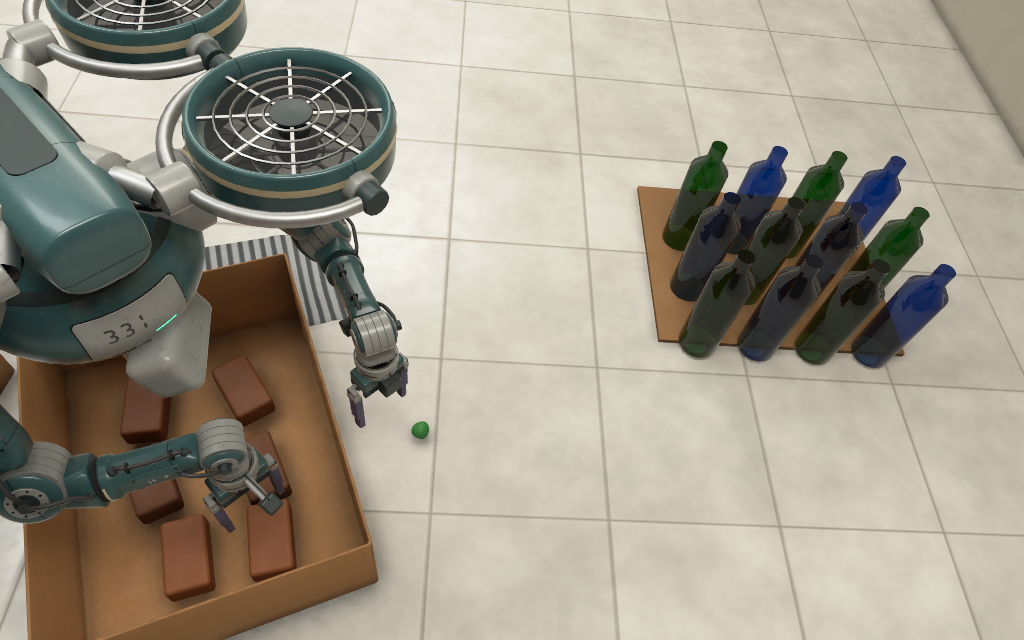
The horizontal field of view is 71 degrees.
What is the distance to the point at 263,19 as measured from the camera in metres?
2.208

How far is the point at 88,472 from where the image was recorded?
89.9 centimetres

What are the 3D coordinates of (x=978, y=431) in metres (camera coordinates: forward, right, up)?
(1.616, 1.054, -0.252)

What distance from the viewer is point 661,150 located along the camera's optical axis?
6.733ft

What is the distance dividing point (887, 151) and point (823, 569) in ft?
4.458

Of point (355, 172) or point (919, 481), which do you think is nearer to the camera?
point (355, 172)

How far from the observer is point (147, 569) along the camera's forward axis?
1260 millimetres

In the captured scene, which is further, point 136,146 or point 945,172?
point 945,172

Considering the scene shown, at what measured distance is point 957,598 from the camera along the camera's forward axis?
139.0cm

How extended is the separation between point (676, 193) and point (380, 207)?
51.39 inches

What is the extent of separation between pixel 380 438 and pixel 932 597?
3.690ft

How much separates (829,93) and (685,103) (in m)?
0.504

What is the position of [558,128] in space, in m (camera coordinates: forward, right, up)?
(2.060, 0.134, 0.552)

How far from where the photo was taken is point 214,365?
150.2cm

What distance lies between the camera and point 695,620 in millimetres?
1315

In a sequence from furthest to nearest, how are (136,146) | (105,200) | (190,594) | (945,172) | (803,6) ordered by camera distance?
1. (803,6)
2. (945,172)
3. (136,146)
4. (190,594)
5. (105,200)

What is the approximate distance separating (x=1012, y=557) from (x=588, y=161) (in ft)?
4.391

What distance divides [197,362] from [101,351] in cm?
11.2

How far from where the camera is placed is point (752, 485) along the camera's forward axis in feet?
4.862

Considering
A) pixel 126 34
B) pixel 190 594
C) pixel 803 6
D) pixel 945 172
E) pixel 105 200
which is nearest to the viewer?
pixel 105 200

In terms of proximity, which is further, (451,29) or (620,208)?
(451,29)

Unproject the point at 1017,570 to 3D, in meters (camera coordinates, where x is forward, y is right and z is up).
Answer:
(1.436, 1.015, -0.503)

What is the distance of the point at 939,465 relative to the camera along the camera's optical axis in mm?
1555
